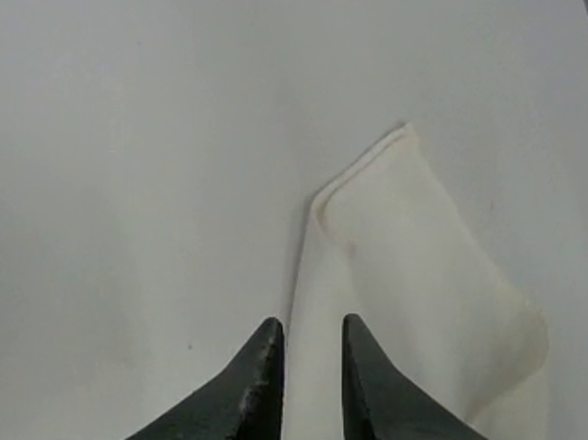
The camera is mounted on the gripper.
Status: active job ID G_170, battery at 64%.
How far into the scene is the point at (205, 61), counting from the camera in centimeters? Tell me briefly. The camera is separated from the point at (205, 61) by 42.3 centimetres.
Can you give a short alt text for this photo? Two dark gripper fingers hover over a folded white cloth on a pale grey surface.
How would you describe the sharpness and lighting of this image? The image is soft and slightly blurry, with dim, flat lighting.
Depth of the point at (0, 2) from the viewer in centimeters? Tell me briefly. The camera is separated from the point at (0, 2) by 35.3 centimetres.
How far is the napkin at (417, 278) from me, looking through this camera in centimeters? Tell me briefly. The range from the camera to the napkin at (417, 278) is 48.2 centimetres.
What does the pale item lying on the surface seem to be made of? Thin fabric
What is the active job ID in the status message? The active job ID is G_170.
